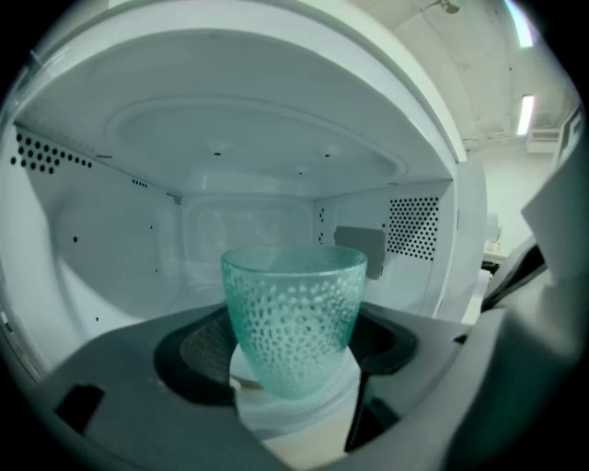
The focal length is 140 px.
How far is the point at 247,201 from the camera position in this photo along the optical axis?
0.259 meters

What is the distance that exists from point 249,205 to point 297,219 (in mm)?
106

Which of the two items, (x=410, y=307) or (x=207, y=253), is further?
(x=207, y=253)

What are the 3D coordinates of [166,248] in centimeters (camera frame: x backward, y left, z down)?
(-17.6, 20.7, 2.2)

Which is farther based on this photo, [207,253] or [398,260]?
[207,253]

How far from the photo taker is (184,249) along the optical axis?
0.225 meters

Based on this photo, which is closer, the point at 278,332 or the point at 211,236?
the point at 278,332

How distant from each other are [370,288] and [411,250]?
8.2 cm

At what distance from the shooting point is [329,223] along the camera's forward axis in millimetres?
268

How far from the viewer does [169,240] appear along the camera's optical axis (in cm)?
18.5

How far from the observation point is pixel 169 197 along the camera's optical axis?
0.172m

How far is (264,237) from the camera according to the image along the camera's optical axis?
281 millimetres

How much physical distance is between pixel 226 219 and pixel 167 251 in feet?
0.393

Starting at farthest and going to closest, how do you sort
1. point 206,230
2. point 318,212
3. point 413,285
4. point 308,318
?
point 318,212
point 206,230
point 413,285
point 308,318

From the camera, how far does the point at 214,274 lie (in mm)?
252

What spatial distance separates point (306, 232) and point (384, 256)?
0.594 feet

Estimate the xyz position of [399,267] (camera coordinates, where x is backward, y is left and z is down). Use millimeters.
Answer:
(-140, -125, 38)

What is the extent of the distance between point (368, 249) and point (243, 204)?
0.233 meters

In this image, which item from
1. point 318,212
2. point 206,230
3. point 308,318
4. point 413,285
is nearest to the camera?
point 308,318

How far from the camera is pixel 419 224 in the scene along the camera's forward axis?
0.386 ft

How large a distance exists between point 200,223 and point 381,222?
0.299m

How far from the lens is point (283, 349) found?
0.050m

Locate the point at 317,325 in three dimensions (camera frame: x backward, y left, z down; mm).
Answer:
(-49, -9, 36)
